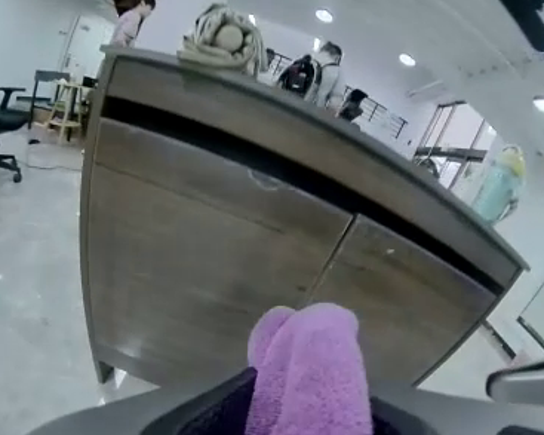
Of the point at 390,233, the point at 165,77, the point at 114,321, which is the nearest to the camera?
the point at 165,77

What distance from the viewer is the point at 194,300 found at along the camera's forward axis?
1.112ft

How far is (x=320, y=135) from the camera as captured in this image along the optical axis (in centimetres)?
26.3

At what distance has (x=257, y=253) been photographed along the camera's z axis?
0.312 metres

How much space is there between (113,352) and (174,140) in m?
0.481

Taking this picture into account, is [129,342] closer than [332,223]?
No

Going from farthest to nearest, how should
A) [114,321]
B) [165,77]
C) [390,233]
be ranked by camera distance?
[114,321] > [390,233] > [165,77]

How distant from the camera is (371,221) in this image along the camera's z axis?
11.57 inches

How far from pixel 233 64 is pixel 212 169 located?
12.6cm

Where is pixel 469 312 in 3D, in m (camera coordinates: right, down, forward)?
(0.388, 0.168, 0.326)

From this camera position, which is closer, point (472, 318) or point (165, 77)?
point (165, 77)

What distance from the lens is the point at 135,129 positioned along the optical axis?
0.874ft

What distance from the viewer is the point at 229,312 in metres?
0.344

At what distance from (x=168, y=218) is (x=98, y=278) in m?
0.195

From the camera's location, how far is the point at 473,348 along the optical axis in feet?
5.141

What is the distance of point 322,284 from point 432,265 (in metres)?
0.181

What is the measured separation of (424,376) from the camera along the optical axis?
37.9 cm

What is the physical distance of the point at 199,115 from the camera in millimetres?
260

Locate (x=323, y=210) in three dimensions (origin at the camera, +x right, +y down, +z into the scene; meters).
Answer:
(0.067, -0.011, 0.291)

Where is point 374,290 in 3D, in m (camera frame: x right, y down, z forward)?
(0.162, 0.110, 0.322)

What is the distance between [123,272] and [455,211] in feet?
1.724

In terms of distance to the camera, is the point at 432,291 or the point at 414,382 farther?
the point at 414,382

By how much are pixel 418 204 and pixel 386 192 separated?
5.3 centimetres
